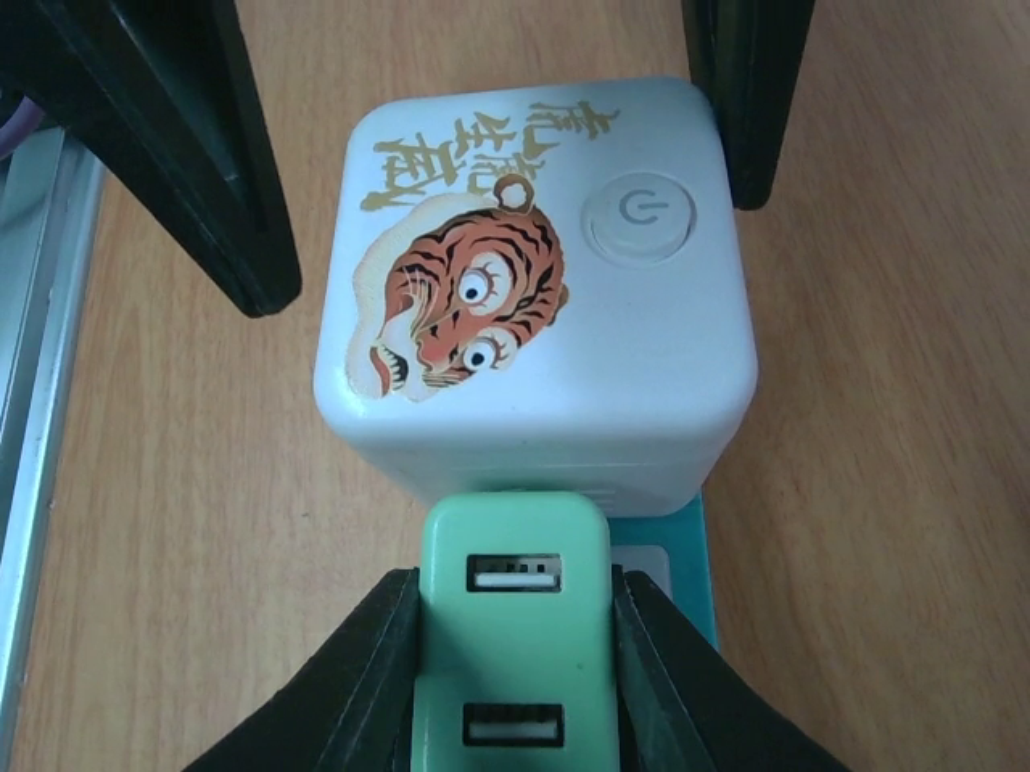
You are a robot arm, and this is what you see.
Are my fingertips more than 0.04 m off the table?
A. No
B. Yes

B.

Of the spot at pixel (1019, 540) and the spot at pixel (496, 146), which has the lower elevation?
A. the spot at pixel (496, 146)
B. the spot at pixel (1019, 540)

B.

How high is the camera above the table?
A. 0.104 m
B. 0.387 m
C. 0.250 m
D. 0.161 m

D.

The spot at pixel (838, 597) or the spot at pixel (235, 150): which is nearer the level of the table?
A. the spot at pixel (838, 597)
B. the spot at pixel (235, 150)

A.

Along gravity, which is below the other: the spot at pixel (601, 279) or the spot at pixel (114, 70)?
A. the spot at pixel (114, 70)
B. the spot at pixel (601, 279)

B.

